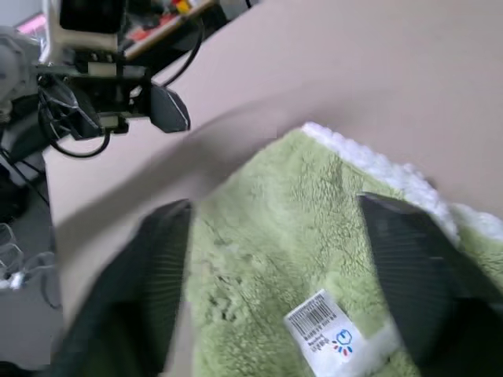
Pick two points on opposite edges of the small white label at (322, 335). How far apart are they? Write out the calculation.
Actual size ≈ 2.7 cm
Edges: (302, 350), (348, 318)
Apparent size = √((348 - 302)² + (350 - 318)²) = 56 px
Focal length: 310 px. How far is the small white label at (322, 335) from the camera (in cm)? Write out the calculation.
Depth = focal length × actual size / apparent size = 310 × 2.7 / 56 = 14.9 cm
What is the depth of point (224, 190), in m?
0.254
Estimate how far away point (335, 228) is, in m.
0.186
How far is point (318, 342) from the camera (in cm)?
14.5
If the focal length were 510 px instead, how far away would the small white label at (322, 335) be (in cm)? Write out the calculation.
Depth = focal length × actual size / apparent size = 510 × 2.7 / 56 = 24.6 cm
